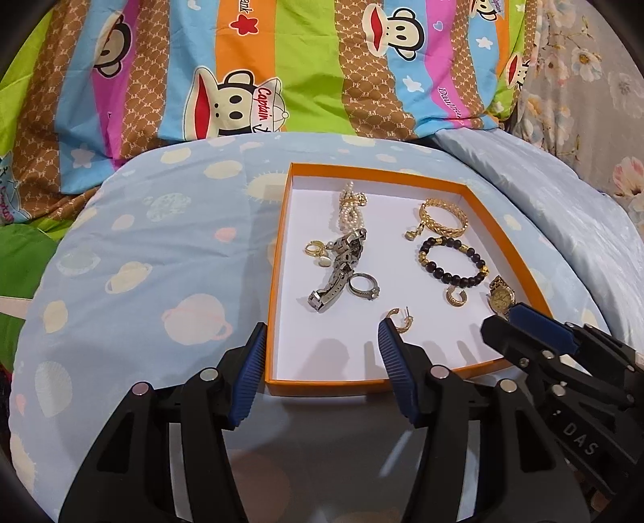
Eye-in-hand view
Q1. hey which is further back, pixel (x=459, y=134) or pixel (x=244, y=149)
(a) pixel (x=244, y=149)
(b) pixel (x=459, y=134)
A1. b

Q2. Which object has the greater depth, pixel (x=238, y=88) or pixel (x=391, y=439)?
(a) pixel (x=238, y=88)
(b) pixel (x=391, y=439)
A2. a

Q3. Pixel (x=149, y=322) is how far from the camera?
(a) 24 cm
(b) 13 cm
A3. b

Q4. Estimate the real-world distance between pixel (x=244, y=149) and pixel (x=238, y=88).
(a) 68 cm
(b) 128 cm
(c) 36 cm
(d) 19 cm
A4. d

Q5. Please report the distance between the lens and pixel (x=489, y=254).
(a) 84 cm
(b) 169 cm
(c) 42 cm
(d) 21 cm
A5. d

